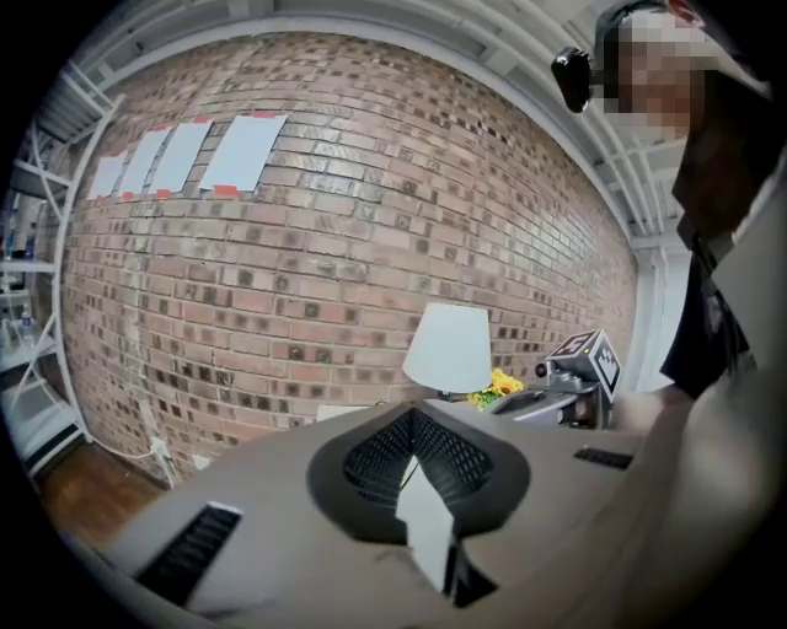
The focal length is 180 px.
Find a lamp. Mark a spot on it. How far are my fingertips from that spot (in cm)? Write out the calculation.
Where the fingertips would meet: pixel (419, 392), depth ≈ 11.0 cm
Lamp: pixel (448, 349), depth ≈ 35.6 cm
Ahead = object depth - fingertip depth = 35.6 - 11.0 = 24.6 cm
Right of the fingertips ≈ 7.4 cm
Down from the fingertips ≈ 3.1 cm
Total distance = √(ahead² + right² + down²) = √(24.6² + 7.4² + 3.1²) = 25.9 cm
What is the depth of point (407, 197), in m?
0.523
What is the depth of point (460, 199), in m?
0.581
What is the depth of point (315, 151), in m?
0.421
